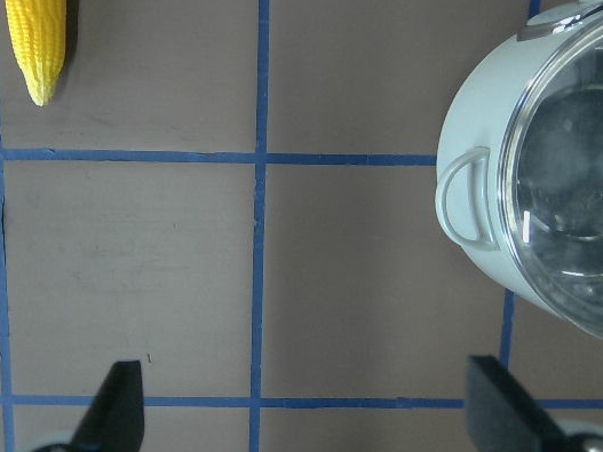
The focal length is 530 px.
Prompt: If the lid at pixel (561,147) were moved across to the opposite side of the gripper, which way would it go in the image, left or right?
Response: Left

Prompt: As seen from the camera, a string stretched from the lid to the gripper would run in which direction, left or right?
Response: Left

